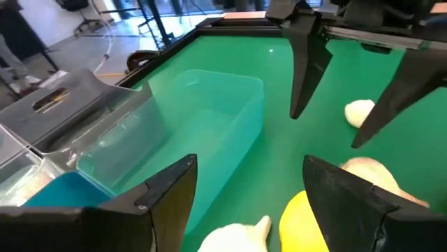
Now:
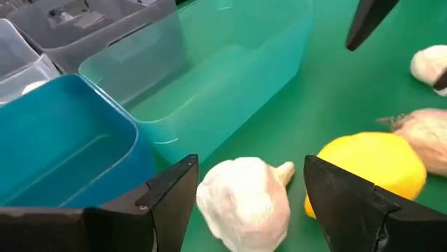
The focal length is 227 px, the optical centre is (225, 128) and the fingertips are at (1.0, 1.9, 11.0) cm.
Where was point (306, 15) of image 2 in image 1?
[259, 92]
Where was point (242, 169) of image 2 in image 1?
[227, 236]
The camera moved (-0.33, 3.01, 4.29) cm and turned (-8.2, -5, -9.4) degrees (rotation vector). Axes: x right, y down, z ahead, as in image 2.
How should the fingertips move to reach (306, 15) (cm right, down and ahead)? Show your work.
Same point in image 1: (259, 92)
Lens distortion: small
Corrected for the turn = (259, 92) rotated by (8.2, 5, 9.4) degrees = (289, 65)
Parallax in y = 65 - 15 = 50 px
Pixels from centre = 65 - 128 = -63 px
Depth = (focal length · move down - pixels from centre · move ahead) / parallax = (227 · 3.01 - (-63) · 4.29) / 50 = (683.27 - (-270.27)) / 50 = 953.54 / 50 = 19.1 cm
Right of the camera = (x - centre x) · depth / focal length = (306 - 225) · 19.1 / 227 = 6.8 cm
Down from the camera = (y - centre y) · depth / focal length = (15 - 128) · 19.1 / 227 = -9.5 cm
From the fingertips = (right, down, depth) - fingertips = (6.8, -9.5, 19.1) - (1.0, 1.9, 11.0) = (5.8, -11.4, 8.1) cm
Would closing now pinch that exact spot? no
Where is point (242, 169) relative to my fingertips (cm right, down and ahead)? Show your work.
Same point in image 1: (227, 236)
Lens distortion: small
Corrected for the turn = (227, 236) rotated by (8.2, 5, 9.4) degrees = (232, 199)
Parallax in y = 199 - 169 = 30 px
Pixels from centre = 199 - 128 = 71 px
Depth = (focal length · move down - pixels from centre · move ahead) / parallax = (227 · 3.01 - 71 · 4.29) / 30 = (683.27 - 304.59) / 30 = 378.68 / 30 = 12.6 cm
Right of the camera = (x - centre x) · depth / focal length = (242 - 225) · 12.6 / 227 = 0.9 cm
Down from the camera = (y - centre y) · depth / focal length = (169 - 128) · 12.6 / 227 = 2.3 cm
From the fingertips = (right, down, depth) - fingertips = (0.9, 2.3, 12.6) - (1.0, 1.9, 11.0) = (-0.1, 0.4, 1.6) cm
Would closing now pinch that exact spot? maybe
